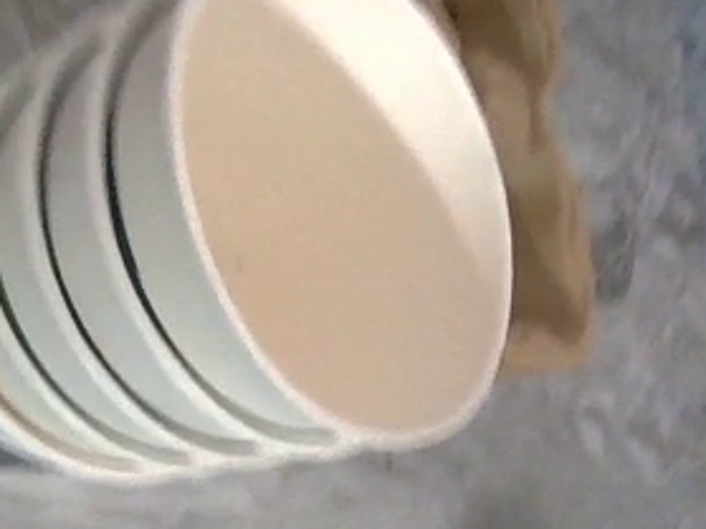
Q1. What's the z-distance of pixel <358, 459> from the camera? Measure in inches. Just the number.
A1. 16.4

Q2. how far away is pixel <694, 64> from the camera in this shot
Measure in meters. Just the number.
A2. 0.880

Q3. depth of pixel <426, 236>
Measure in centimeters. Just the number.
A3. 19.5

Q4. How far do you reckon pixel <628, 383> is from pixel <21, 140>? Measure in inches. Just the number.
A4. 20.5

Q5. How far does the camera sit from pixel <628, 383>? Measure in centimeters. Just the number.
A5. 62.0

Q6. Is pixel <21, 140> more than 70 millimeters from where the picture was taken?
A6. Yes.

